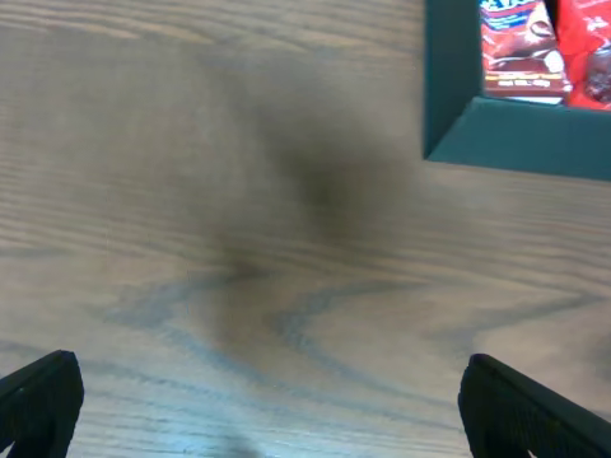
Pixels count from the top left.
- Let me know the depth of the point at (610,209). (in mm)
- Approx. 313 millimetres.
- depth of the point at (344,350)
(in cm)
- Approx. 26.8 centimetres.
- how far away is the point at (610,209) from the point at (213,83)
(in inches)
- Approx. 12.0 inches.
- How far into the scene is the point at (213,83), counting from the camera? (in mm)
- Approx. 316 millimetres.
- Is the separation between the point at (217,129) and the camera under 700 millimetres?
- Yes.
